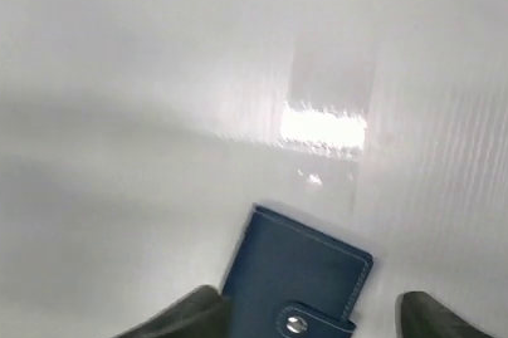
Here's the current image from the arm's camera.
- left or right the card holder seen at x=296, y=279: left
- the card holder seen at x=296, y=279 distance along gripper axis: 0.07 m
